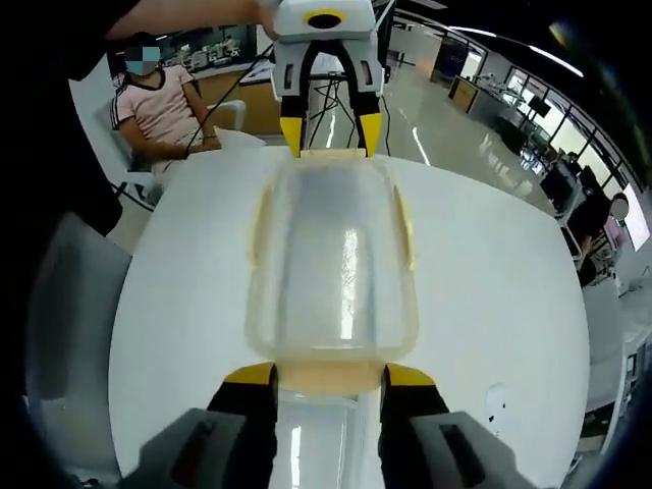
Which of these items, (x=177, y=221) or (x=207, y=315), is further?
(x=177, y=221)

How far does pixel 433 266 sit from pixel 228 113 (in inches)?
39.95

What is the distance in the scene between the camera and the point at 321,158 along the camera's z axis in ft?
0.624

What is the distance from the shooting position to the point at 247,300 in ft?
0.798

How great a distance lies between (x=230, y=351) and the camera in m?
0.212

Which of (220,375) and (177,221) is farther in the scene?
(177,221)

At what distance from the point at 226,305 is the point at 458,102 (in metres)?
5.285

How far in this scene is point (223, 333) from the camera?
0.221m

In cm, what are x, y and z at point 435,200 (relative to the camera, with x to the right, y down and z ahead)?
(20.4, -11.4, 35.7)

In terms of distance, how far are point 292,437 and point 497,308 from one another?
1.154 feet

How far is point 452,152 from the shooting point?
2.000 metres

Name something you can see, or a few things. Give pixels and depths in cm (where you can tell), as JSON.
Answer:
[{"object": "table", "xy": [489, 285], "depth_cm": 28.3}, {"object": "pink shirt", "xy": [153, 107]}, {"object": "grey chair", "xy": [61, 295]}]

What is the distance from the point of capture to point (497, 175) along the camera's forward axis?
196.2 centimetres

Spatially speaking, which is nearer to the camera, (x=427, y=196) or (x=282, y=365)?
(x=282, y=365)

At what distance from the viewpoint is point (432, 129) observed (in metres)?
2.219

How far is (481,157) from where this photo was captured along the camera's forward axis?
210.2 centimetres

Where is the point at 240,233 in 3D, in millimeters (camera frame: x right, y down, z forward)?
(-122, -38, 285)

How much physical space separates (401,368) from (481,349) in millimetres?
244
